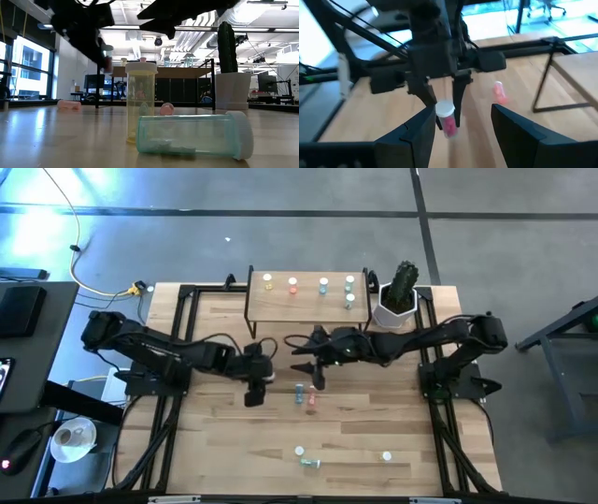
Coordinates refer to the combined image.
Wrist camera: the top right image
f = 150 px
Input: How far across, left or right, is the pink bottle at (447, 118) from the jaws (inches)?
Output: 0.6 to the left
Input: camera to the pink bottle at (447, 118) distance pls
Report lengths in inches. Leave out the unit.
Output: 7.7
